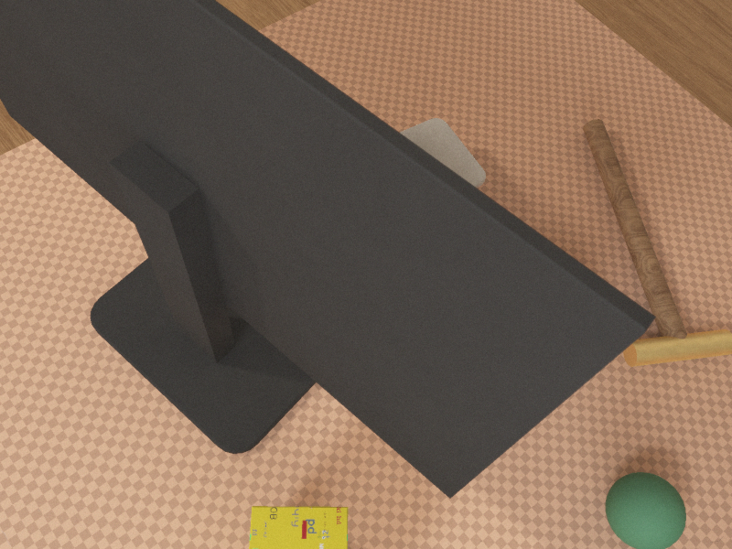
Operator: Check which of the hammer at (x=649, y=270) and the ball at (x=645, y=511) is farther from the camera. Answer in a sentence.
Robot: Measured from the camera, the farther of the hammer at (x=649, y=270) and the ball at (x=645, y=511) is the hammer.
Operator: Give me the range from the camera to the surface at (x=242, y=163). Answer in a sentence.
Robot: From where the picture was taken, the surface at (x=242, y=163) is about 35.5 centimeters away.
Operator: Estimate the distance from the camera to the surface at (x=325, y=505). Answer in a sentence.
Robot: The distance from the camera to the surface at (x=325, y=505) comes out to 60.9 centimeters.
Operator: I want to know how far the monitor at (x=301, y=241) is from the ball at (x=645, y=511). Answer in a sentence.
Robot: The estimated distance from the ball at (x=645, y=511) to the monitor at (x=301, y=241) is 40.1 centimeters.
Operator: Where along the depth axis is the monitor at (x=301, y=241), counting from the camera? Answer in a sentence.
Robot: From where the picture was taken, the monitor at (x=301, y=241) is about 37.2 centimeters away.
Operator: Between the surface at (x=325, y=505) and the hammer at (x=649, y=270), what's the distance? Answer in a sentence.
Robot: A string stretched from the surface at (x=325, y=505) to the hammer at (x=649, y=270) would measure 42.2 centimeters.
